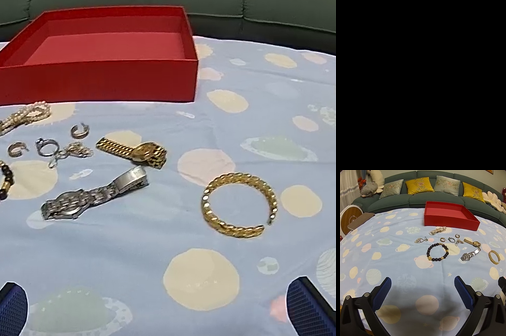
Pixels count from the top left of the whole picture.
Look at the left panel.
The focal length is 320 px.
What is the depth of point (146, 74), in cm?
30.9
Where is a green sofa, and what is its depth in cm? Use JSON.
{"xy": [205, 3], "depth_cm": 86.6}
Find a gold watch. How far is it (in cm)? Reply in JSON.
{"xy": [134, 151], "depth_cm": 26.5}
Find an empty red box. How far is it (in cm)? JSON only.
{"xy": [91, 80], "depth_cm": 31.3}
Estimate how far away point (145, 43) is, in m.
0.454
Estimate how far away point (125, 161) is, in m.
0.269
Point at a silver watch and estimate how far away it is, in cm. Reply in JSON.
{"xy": [95, 196], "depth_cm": 23.6}
